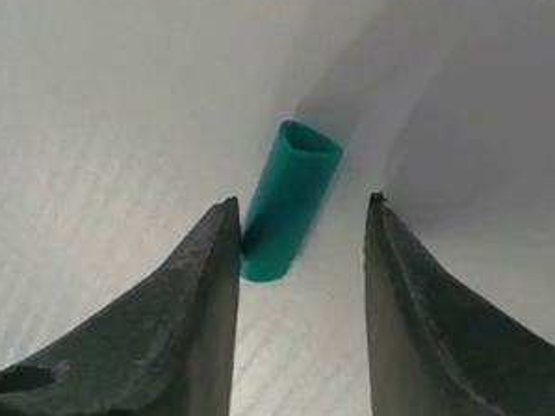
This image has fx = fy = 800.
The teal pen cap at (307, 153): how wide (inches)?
That'd be about 0.5 in.

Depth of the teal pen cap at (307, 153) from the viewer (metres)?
0.147 m or so.

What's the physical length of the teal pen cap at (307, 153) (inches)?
Somewhere around 1.3 in.

